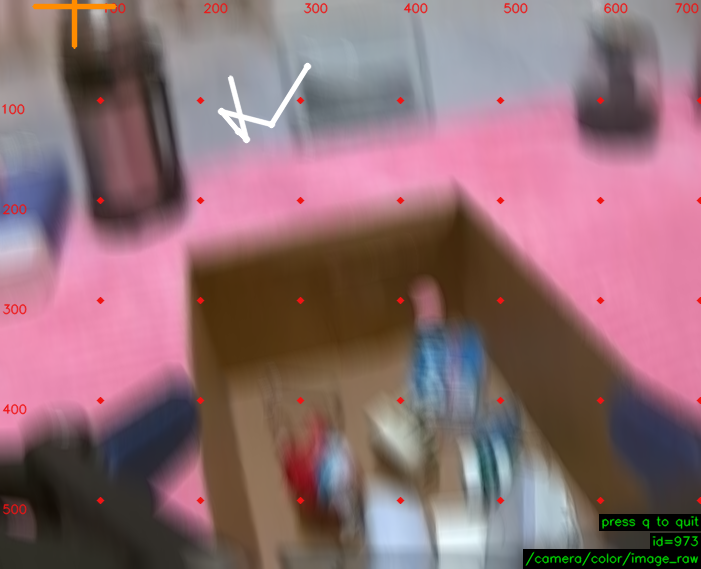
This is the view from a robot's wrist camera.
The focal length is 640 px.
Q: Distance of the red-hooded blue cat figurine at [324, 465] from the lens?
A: 14.2 inches.
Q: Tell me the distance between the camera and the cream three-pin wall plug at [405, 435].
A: 15.9 inches.
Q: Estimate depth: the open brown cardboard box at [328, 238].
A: 18.1 inches.
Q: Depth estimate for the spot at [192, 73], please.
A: 51.5 inches.
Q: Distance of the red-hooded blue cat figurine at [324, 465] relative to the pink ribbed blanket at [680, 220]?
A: 19.2 inches.
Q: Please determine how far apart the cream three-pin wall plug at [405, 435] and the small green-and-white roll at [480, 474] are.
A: 2.1 inches.
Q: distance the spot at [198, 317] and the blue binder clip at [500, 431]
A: 8.5 inches.
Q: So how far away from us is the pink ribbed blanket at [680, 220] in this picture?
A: 24.7 inches.
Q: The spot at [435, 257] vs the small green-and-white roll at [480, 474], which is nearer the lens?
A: The small green-and-white roll at [480, 474].
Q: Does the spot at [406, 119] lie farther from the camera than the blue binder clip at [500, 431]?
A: Yes.
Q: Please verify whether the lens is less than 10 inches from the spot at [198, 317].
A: No.
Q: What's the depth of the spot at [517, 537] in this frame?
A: 12.3 inches.
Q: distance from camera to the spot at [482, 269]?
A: 18.2 inches.
